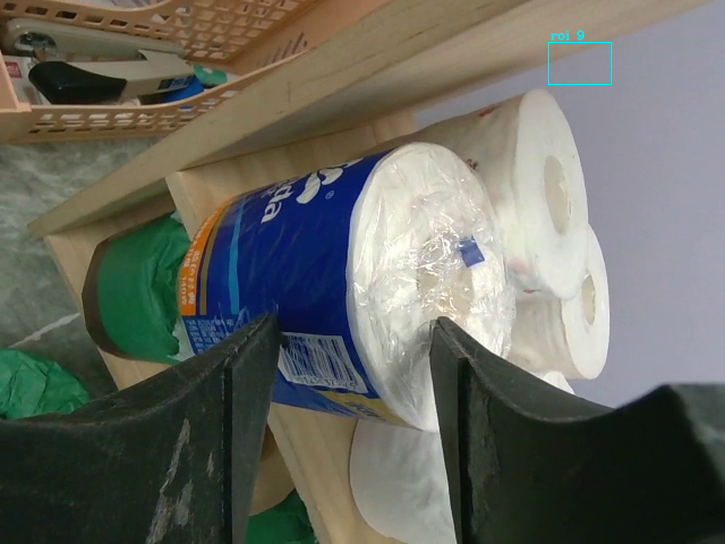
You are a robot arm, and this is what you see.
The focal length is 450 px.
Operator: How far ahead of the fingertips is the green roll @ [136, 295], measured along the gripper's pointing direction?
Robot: 3.3 inches
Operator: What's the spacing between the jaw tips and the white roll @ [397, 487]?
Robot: 5.3 inches
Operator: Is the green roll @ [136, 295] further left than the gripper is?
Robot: yes
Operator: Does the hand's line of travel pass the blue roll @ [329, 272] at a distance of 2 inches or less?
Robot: yes
